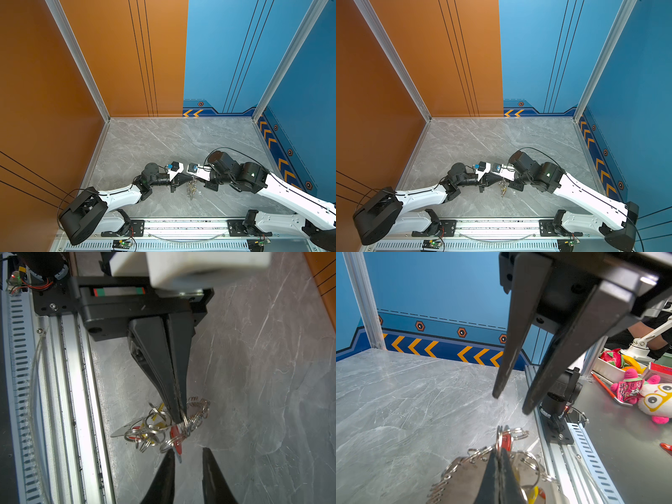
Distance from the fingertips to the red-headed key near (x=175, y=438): 1.1 inches.
